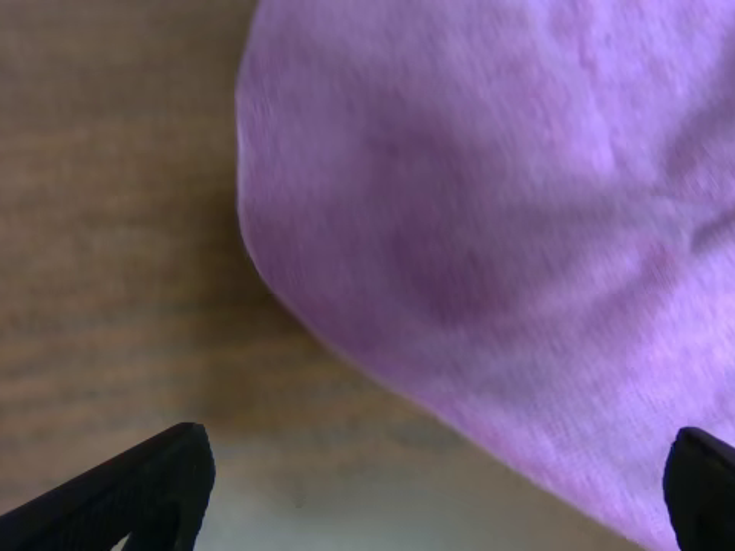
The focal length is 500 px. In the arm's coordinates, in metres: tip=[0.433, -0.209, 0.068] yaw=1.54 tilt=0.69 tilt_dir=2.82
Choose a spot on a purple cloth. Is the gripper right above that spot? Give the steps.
Purple cloth: pixel (550, 175)
Where the gripper would land: (378, 418)
Gap right in the picture ≈ 0.059 m
Gap up in the picture ≈ 0.089 m
Picture right, in the arm's axes = (cos(yaw), sin(yaw)) = (cos(1.54), sin(1.54)) = (0.031, 1.000)
Picture up, in the arm's axes = (-sin(yaw), cos(yaw)) = (-1.000, 0.031)
Move = gap right * picture right + gap up * picture up = 0.059 * (0.031, 1.000) + 0.089 * (-1.000, 0.031) = (-0.087, 0.062) m
New position = tip + move = (0.433, -0.209) + (-0.087, 0.062) = (0.346, -0.147) m
Length of the move = sqrt((-0.087)^2 + 0.062^2) = 0.107 m
Lined up (within 0.02 m)? 0.107 >= 0.02, so no
